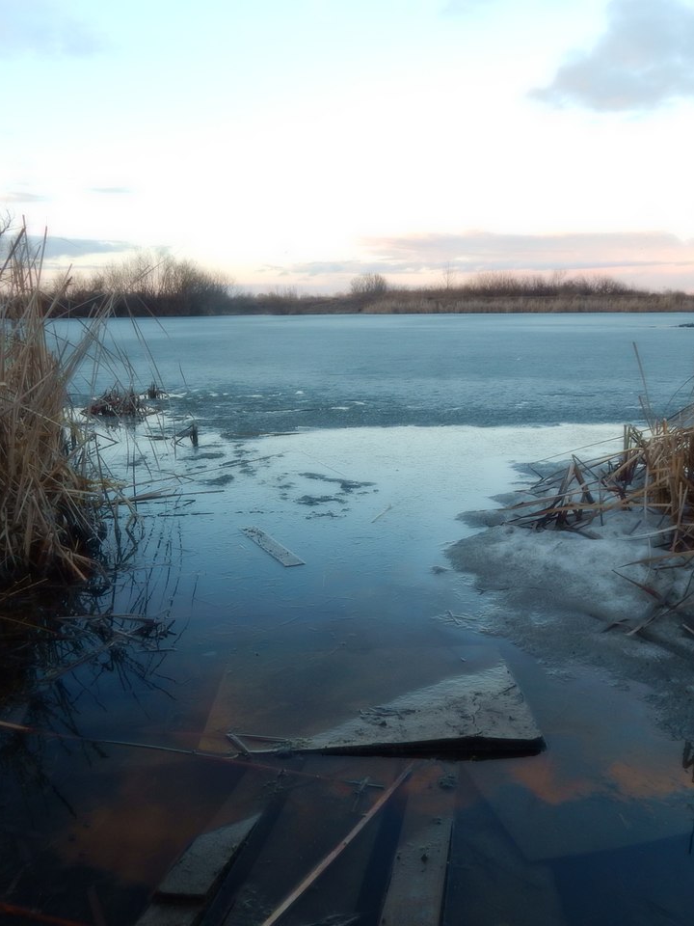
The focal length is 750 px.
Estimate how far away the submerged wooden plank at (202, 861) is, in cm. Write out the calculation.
Opposite edges: (155, 895), (261, 814)
Actual size ~ 29.7 cm
Apparent size = sqrt((261 - 155)**2 + (895 - 814)**2) = 133 px
Depth = focal length * actual size / apparent size = 750 * 29.7 / 133 = 167.5 cm
